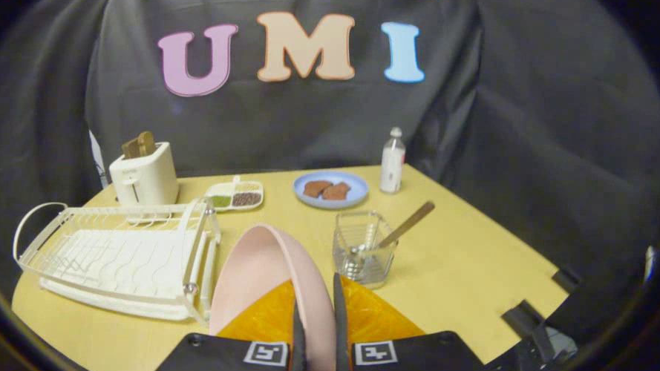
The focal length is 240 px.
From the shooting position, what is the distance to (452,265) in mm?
380

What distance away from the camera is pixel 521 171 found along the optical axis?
0.73 meters

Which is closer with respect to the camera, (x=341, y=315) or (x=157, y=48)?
(x=341, y=315)

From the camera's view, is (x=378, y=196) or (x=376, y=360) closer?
(x=376, y=360)

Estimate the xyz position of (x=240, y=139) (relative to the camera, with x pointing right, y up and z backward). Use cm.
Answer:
(-32.6, 19.2, -83.6)

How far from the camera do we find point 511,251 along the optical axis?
397 millimetres

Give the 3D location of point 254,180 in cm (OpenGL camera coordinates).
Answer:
(-22.9, 1.7, -71.1)

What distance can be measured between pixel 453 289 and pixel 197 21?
115.6cm

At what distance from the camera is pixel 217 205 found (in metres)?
0.54

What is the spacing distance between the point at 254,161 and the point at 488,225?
803 millimetres

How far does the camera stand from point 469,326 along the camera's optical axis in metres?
0.25

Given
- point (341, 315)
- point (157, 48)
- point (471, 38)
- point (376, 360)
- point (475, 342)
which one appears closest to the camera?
point (376, 360)

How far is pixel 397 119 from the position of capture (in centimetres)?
87.9

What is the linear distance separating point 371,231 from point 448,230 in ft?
0.73

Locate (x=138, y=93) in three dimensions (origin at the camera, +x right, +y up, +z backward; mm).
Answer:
(-728, 404, -644)

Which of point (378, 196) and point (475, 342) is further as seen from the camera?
point (378, 196)

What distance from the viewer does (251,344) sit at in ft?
0.21

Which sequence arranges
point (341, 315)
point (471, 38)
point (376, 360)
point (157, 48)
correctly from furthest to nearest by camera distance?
point (471, 38) > point (157, 48) > point (341, 315) > point (376, 360)

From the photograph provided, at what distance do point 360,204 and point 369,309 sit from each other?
1.631 ft

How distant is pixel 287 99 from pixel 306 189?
0.41 meters

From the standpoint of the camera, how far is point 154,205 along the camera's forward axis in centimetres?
42.1

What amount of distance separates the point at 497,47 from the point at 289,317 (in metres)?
1.20

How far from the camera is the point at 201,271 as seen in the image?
35.1 cm
